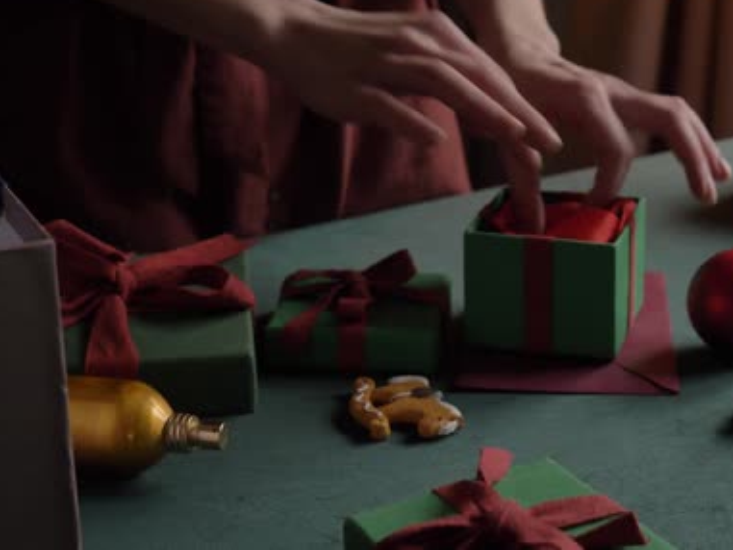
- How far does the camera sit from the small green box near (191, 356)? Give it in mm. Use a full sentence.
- From the lens, the small green box near (191, 356) is about 1088 millimetres away.
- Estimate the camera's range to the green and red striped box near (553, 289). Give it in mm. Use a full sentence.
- Judging by eye, the green and red striped box near (553, 289) is 1158 millimetres from the camera.
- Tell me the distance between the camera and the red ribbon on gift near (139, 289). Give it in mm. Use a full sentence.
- Seen from the camera, the red ribbon on gift near (139, 289) lies at a depth of 1142 millimetres.
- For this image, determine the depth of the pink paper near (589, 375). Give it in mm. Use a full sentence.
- The estimated depth of the pink paper near (589, 375) from the camera is 1155 millimetres.
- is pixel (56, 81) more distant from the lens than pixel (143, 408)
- Yes.
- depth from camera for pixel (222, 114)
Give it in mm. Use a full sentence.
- From where the picture was taken, pixel (222, 114) is about 1382 millimetres away.
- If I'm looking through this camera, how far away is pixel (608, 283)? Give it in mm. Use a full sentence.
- From the lens, pixel (608, 283) is about 1150 millimetres away.
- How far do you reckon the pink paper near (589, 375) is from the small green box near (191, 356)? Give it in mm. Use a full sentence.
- The 3D distance between the pink paper near (589, 375) and the small green box near (191, 356) comes to 231 millimetres.
